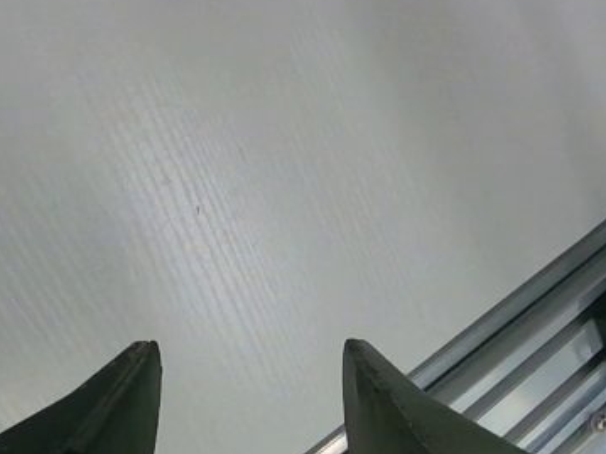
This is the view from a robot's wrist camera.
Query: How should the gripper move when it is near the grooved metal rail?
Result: Slowly, without bumping the rail
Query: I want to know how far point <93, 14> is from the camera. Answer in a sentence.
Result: Looking through the camera, point <93, 14> is about 25.4 centimetres away.
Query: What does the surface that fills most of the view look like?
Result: It is a plain, pale grey surface with faint streaks and a few small marks.
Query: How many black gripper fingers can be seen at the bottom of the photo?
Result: Two
